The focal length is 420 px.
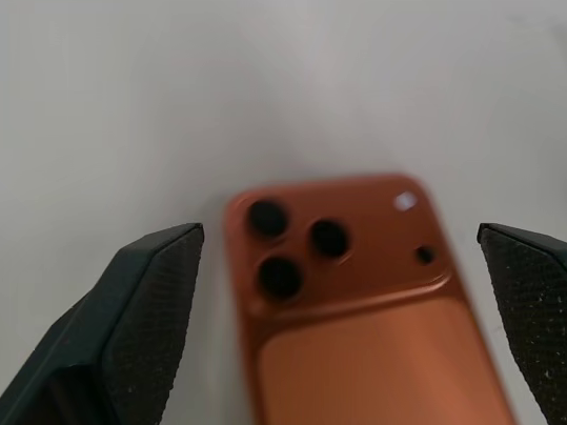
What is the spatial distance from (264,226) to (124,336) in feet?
0.214

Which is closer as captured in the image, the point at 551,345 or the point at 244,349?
the point at 551,345

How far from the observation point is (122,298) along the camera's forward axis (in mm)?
65

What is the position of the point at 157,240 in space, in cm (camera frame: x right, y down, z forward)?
(-2.5, 0.6, 8.4)

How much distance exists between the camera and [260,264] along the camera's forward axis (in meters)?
0.119

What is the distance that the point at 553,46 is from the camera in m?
0.225

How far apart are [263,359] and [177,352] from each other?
30mm

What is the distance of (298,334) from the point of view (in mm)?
113

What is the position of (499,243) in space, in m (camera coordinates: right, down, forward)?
(0.048, 0.007, 0.090)

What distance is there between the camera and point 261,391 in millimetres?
105

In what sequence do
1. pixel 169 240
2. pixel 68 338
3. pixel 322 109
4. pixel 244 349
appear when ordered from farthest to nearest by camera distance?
pixel 322 109 > pixel 244 349 > pixel 169 240 > pixel 68 338

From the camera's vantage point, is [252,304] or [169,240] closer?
[169,240]

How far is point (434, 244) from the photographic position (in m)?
0.133

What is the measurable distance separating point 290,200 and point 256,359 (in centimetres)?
4.8

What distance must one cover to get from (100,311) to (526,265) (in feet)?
0.253

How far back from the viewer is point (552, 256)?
7.2 cm

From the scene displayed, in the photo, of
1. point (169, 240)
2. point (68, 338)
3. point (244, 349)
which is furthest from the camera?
point (244, 349)

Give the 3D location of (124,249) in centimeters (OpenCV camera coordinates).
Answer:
(-2.9, 0.7, 7.7)

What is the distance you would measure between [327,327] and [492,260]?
47mm

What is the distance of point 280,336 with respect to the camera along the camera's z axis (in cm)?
11.2

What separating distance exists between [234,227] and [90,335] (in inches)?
2.61

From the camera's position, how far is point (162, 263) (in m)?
0.078

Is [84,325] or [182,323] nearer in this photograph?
[84,325]
